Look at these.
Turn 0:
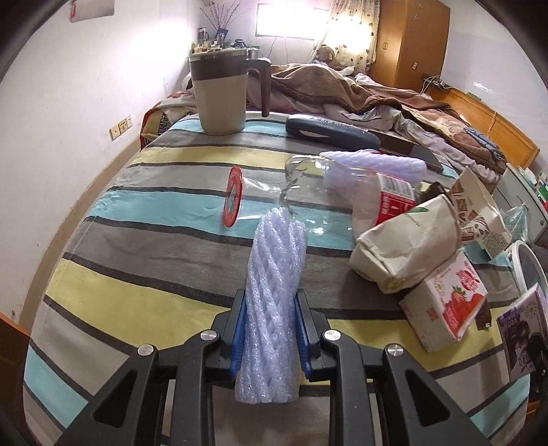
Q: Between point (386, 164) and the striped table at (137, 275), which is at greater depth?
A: Point (386, 164) sits farther back.
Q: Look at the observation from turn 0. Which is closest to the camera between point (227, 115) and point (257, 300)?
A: Point (257, 300), by the look of it.
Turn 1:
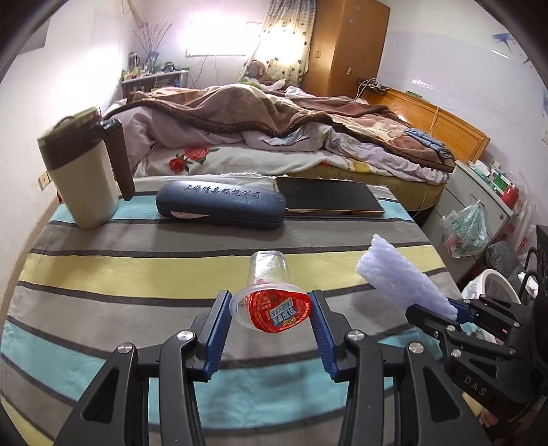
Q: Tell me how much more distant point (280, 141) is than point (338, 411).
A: Approximately 21.5 in.
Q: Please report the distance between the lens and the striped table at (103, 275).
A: Looks like 6.0 in.
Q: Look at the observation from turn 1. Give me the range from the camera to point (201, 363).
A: The camera is 2.5 in from point (201, 363).
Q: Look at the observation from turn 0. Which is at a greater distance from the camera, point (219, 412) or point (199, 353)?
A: Looks like point (219, 412).
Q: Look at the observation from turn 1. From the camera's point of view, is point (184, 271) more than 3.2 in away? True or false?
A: True.
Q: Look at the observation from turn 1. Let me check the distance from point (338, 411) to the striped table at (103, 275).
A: Roughly 9.1 in in a straight line.
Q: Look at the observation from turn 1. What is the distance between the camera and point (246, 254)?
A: Looks like 7.8 in.
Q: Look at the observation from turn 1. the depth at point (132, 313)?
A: Around 5.4 in.
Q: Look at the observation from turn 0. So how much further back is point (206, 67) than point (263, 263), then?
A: Close to 3.4 in.
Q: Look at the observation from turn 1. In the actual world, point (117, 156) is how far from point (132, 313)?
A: approx 5.9 in
